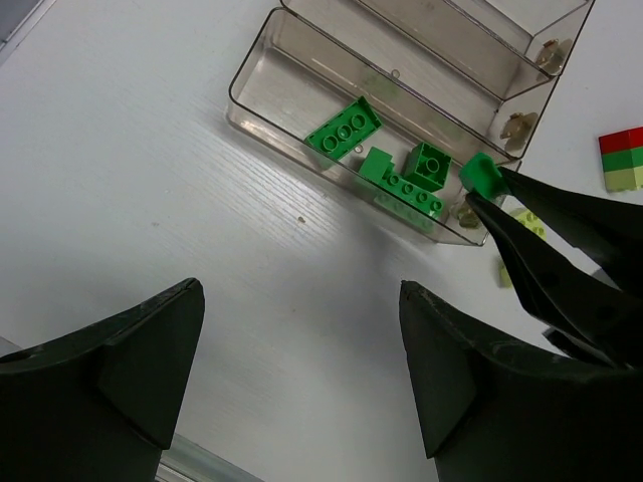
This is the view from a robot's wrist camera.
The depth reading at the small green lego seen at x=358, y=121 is 14 inches.
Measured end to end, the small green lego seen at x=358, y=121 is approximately 2 inches.
